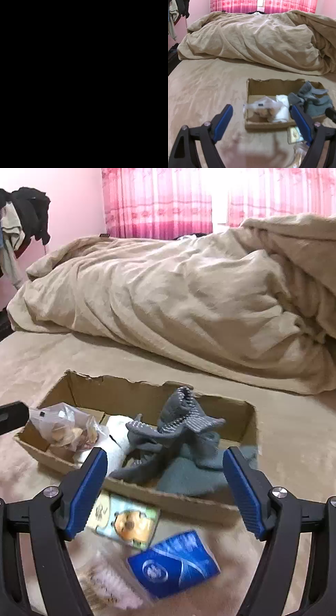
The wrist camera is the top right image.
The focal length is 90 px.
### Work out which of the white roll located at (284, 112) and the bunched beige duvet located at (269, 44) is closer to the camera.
The nearer one is the white roll.

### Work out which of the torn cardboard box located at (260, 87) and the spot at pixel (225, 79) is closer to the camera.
The nearer one is the torn cardboard box located at (260, 87).

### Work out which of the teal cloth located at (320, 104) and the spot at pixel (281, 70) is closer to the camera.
The nearer one is the teal cloth located at (320, 104).

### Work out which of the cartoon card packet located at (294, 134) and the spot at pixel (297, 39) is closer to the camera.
The nearer one is the cartoon card packet located at (294, 134).

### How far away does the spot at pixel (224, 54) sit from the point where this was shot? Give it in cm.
I'd say 41.1 cm.

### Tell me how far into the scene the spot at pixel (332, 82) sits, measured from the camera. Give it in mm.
It's roughly 349 mm from the lens.

